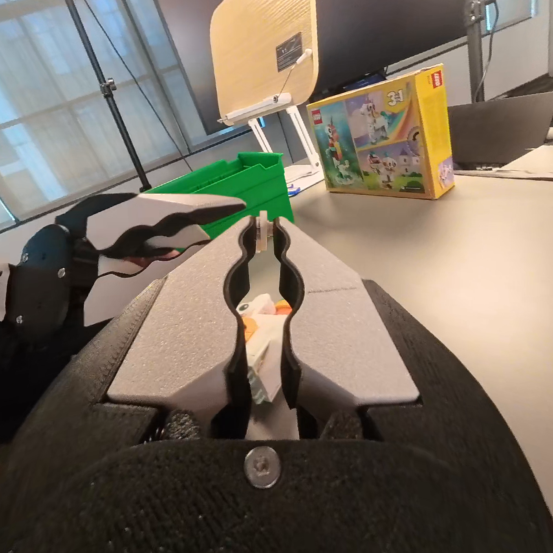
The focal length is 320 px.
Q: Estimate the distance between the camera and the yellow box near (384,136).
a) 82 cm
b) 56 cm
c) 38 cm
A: c
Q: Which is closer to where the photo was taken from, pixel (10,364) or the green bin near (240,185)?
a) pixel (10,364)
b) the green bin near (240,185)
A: a
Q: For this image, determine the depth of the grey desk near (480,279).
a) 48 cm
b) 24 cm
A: b
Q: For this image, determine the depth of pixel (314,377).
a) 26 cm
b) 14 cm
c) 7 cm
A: c
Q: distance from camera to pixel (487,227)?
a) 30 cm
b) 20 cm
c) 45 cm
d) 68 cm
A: a
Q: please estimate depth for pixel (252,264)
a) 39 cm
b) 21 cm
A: a
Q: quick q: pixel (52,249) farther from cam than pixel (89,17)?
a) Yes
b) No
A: b
